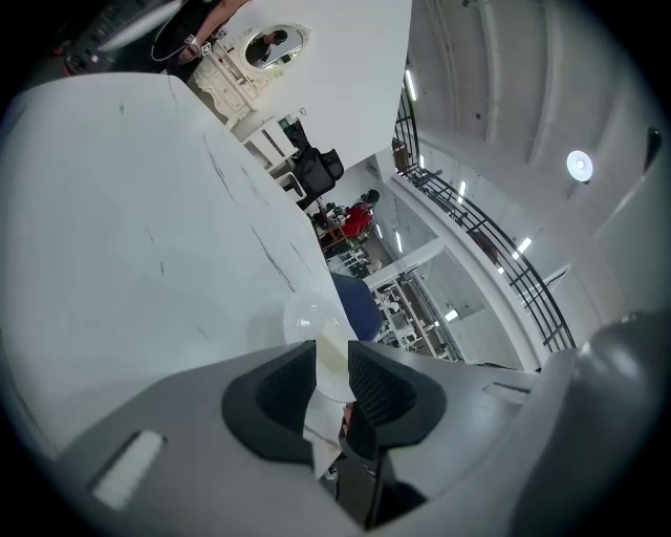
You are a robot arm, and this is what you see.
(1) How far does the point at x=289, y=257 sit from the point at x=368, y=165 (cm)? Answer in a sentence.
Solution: Going straight from the point at x=368, y=165 to the point at x=289, y=257 covers 532.7 centimetres.
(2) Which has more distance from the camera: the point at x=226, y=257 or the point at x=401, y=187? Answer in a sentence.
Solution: Checking the point at x=401, y=187 against the point at x=226, y=257, the farther from the camera turns out to be the point at x=401, y=187.
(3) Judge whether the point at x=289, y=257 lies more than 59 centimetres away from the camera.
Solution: nope
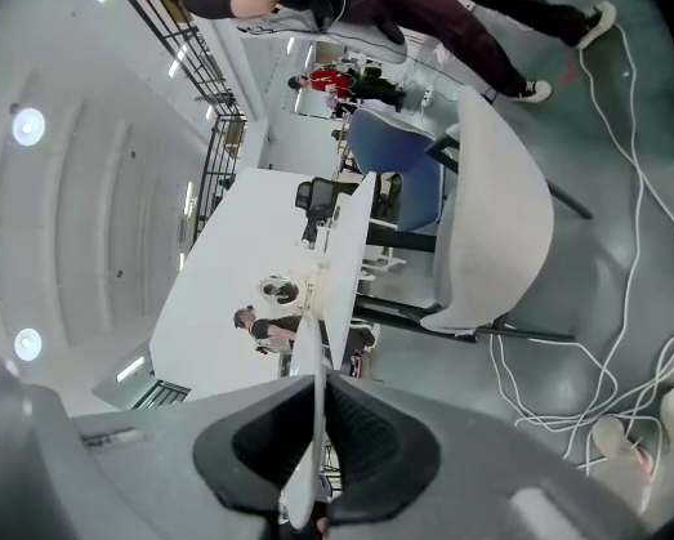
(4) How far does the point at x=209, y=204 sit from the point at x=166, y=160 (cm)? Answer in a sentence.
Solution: Going straight from the point at x=166, y=160 to the point at x=209, y=204 covers 264.1 centimetres.
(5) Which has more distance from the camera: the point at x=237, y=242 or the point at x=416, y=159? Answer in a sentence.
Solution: Checking the point at x=416, y=159 against the point at x=237, y=242, the farther from the camera turns out to be the point at x=237, y=242.
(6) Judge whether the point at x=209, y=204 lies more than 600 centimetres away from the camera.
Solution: nope
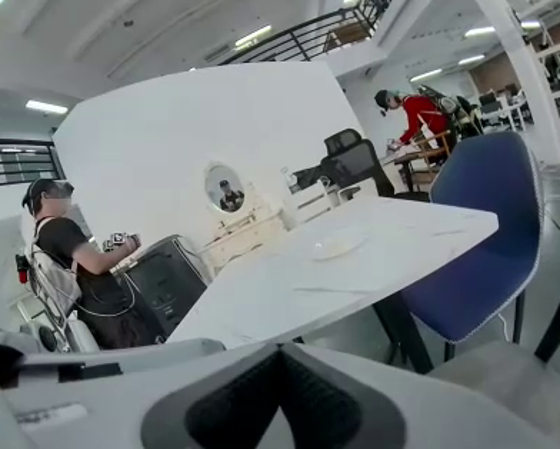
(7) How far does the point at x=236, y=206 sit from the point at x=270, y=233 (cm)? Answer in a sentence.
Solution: Going straight from the point at x=270, y=233 to the point at x=236, y=206 covers 56.4 centimetres.
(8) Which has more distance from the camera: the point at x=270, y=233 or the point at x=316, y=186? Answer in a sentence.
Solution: Checking the point at x=316, y=186 against the point at x=270, y=233, the farther from the camera turns out to be the point at x=270, y=233.
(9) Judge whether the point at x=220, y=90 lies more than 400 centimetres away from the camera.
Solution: nope
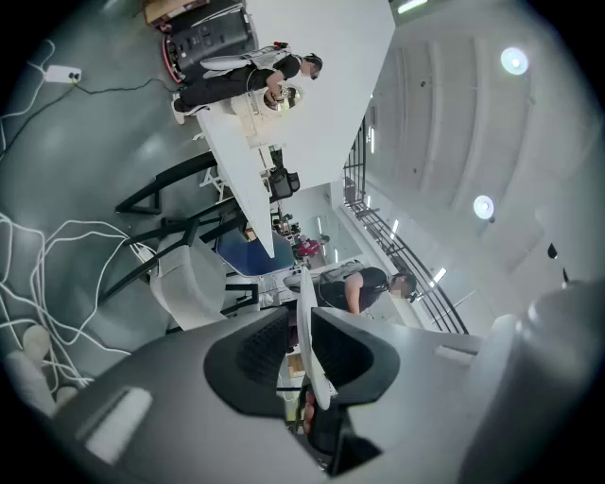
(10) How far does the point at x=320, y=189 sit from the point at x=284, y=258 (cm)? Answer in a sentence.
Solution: Going straight from the point at x=284, y=258 to the point at x=320, y=189 covers 500.8 centimetres.
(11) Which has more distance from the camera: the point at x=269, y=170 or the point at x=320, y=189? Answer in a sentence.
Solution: Checking the point at x=320, y=189 against the point at x=269, y=170, the farther from the camera turns out to be the point at x=320, y=189.
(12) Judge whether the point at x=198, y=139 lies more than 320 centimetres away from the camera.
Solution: nope
